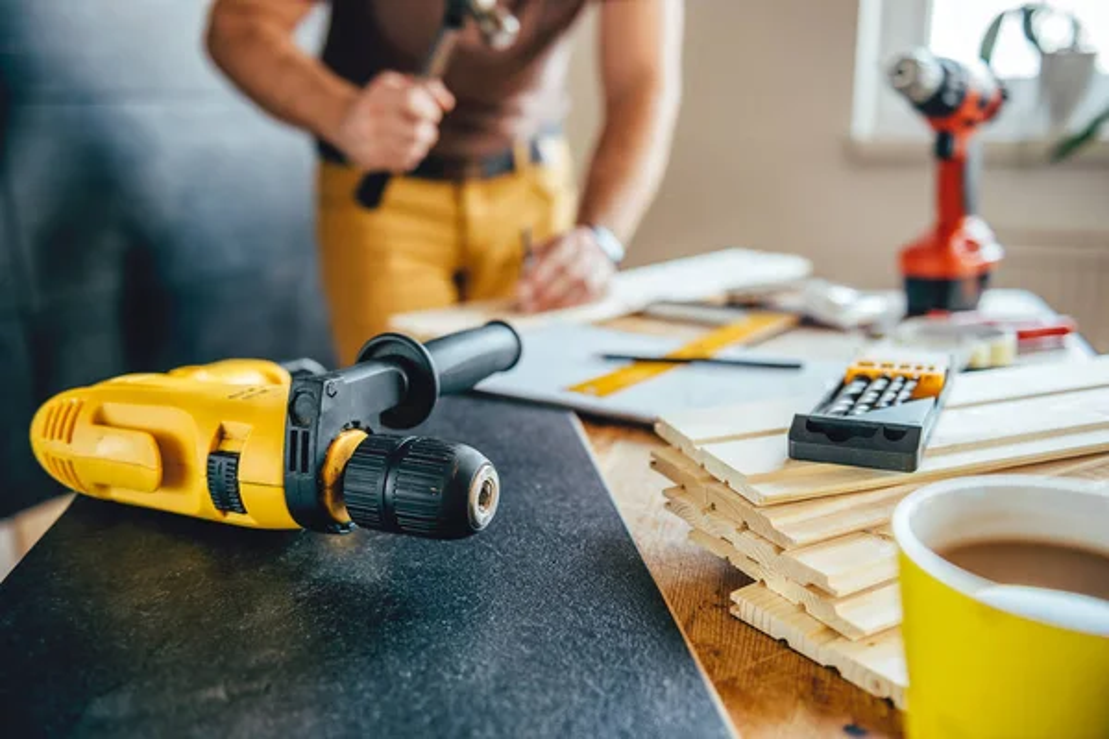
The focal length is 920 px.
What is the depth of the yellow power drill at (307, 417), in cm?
48.5
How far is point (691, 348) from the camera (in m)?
0.853
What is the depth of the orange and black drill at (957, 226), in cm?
96.2
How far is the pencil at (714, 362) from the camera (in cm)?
80.0
